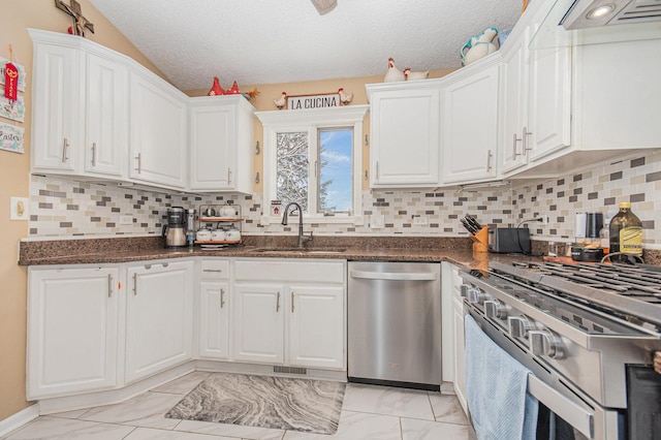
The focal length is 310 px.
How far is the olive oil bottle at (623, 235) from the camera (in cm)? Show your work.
Endpoints: (625, 202), (627, 260)
Real size ~ 25.7 cm
Size in the image = sqrt((627 - 625)**2 + (260 - 202)**2) = 58 px
Distance = focal length * real size / size in the image = 310 * 25.7 / 58 = 137.4 cm
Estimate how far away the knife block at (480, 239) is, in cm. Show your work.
Endpoints: (483, 225), (483, 253)
Real size ~ 20.9 cm
Size in the image = 253 - 225 = 28 px
Distance = focal length * real size / size in the image = 310 * 20.9 / 28 = 231.4 cm
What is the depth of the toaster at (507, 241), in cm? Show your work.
Endpoints: (488, 239), (530, 240)
Real size ~ 29.7 cm
Size in the image = sqrt((530 - 488)**2 + (240 - 239)**2) = 42 px
Distance = focal length * real size / size in the image = 310 * 29.7 / 42 = 219.2 cm
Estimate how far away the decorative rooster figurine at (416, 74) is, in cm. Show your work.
Endpoints: (403, 74), (429, 74)
Real size ~ 20.5 cm
Size in the image = 429 - 403 = 26 px
Distance = focal length * real size / size in the image = 310 * 20.5 / 26 = 244.4 cm
